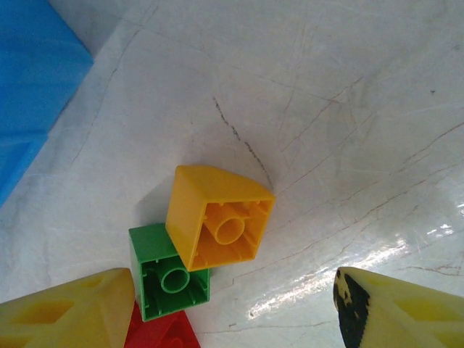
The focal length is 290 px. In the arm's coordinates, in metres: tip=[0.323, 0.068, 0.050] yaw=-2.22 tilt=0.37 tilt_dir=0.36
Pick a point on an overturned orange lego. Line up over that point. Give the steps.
Overturned orange lego: at (217, 217)
Spot straight below the gripper: (254, 240)
Gap right in the image ≈ -0.011 m
Gap up in the image ≈ 0.016 m
Image right, in the arm's axes = (cos(yaw), sin(yaw)) = (cos(-2.22), sin(-2.22)) = (-0.605, -0.797)
Image up, in the arm's axes = (-sin(yaw), cos(yaw)) = (0.797, -0.605)
Move = gap right · image right + gap up · image up = -0.011 · (-0.605, -0.797) + 0.016 · (0.797, -0.605) = (0.019, -0.001) m
Target = tip + move = (0.323, 0.068) + (0.019, -0.001) = (0.342, 0.067) m
Length of the move = √(0.019² + (-0.001)²) = 0.019 m
Lined up before the move (within 0.02 m)? 0.019 < 0.02, so yes
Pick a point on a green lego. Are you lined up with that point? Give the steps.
Green lego: at (170, 272)
Spot straight below the gripper: (254, 240)
Gap right in the image ≈ -0.034 m
Gap up in the image ≈ -0.015 m
Image right, in the arm's axes = (cos(yaw), sin(yaw)) = (cos(-2.22), sin(-2.22)) = (-0.605, -0.797)
Image up, in the arm's axes = (-sin(yaw), cos(yaw)) = (0.797, -0.605)
Move = gap right · image right + gap up · image up = -0.034 · (-0.605, -0.797) + (-0.015) · (0.797, -0.605) = (0.009, 0.036) m
Target = tip + move = (0.323, 0.068) + (0.009, 0.036) = (0.332, 0.104) m
Length of the move = √(0.009² + 0.036²) = 0.037 m
Lined up (within 0.02 m)? 0.037 ≥ 0.02, so no
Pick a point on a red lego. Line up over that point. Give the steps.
Red lego: at (156, 333)
Spot straight below the gripper: (254, 240)
Gap right in the image ≈ -0.050 m
Gap up in the image ≈ -0.058 m
Image right, in the arm's axes = (cos(yaw), sin(yaw)) = (cos(-2.22), sin(-2.22)) = (-0.605, -0.797)
Image up, in the arm's axes = (-sin(yaw), cos(yaw)) = (0.797, -0.605)
Move = gap right · image right + gap up · image up = -0.050 · (-0.605, -0.797) + (-0.058) · (0.797, -0.605) = (-0.016, 0.075) m
Target = tip + move = (0.323, 0.068) + (-0.016, 0.075) = (0.307, 0.143) m
Length of the move = √((-0.016)² + 0.075²) = 0.077 m
Lined up before the move (within 0.02 m)? 0.077 ≥ 0.02, so no
